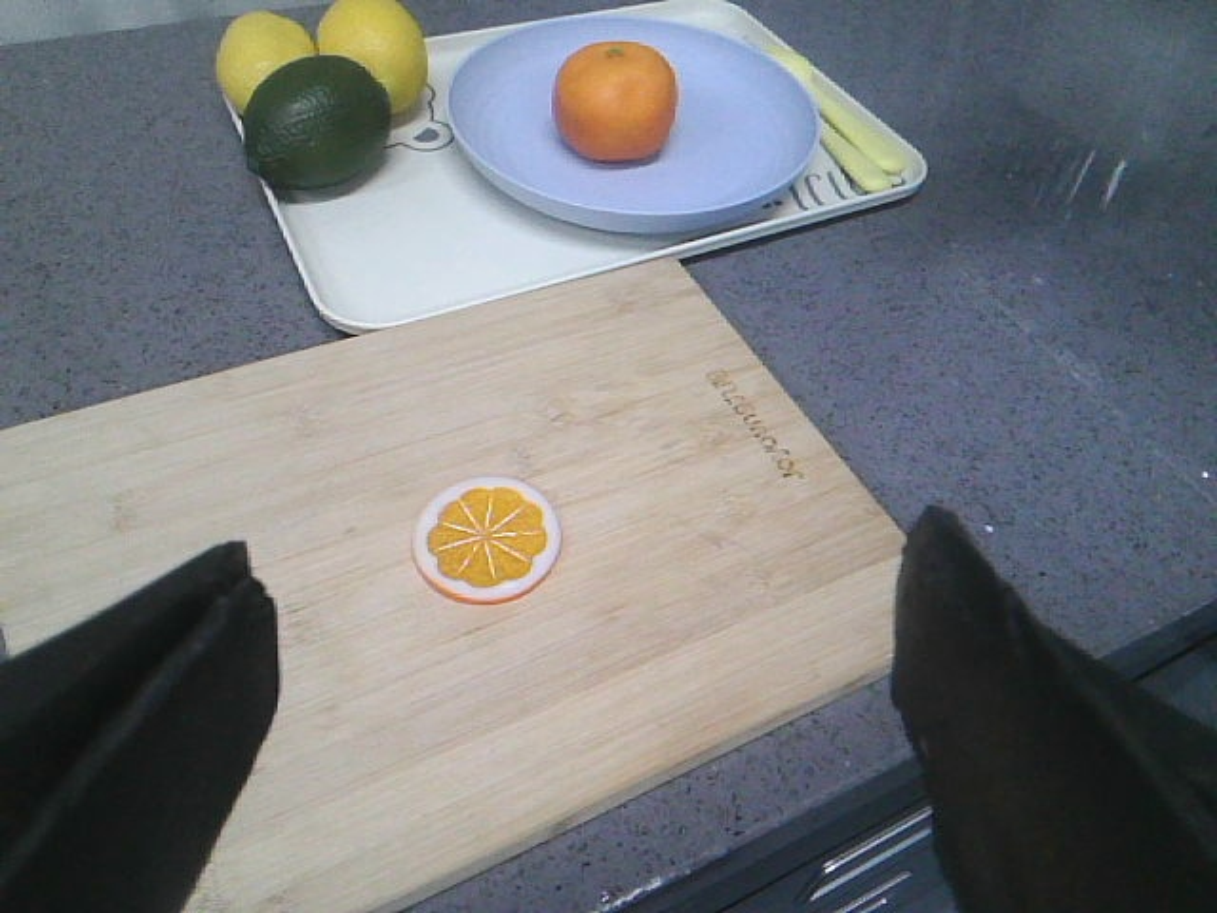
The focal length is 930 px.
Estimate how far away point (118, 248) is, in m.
0.490
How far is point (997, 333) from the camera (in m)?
0.486
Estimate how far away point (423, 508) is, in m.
0.377
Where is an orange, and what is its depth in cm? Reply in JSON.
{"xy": [615, 86], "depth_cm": 52.0}
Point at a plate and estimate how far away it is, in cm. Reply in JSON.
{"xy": [746, 132], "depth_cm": 60.5}
